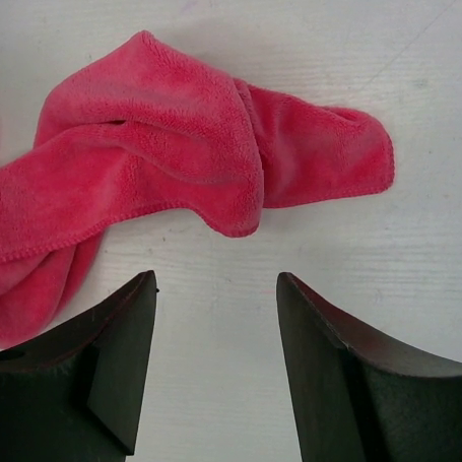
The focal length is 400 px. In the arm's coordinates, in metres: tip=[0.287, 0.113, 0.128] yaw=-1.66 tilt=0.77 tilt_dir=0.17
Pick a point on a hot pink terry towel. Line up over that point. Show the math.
Hot pink terry towel: pixel (151, 130)
Going straight down, the gripper lands at: (259, 236)
Offset right in the picture ≈ -0.046 m
Offset up in the picture ≈ 0.061 m
Picture right, in the arm's axes = (cos(yaw), sin(yaw)) = (cos(-1.66), sin(-1.66)) = (-0.089, -0.996)
Picture up, in the arm's axes = (-sin(yaw), cos(yaw)) = (0.996, -0.089)
Move = offset right × picture right + offset up × picture up = -0.046 × (-0.089, -0.996) + 0.061 × (0.996, -0.089) = (0.065, 0.040) m
Goal = tip + move = (0.287, 0.113) + (0.065, 0.040) = (0.352, 0.153) m
Length of the move = √(0.065² + 0.040²) = 0.076 m
Lined up before moving (within 0.02 m)? 0.076 ≥ 0.02, so no
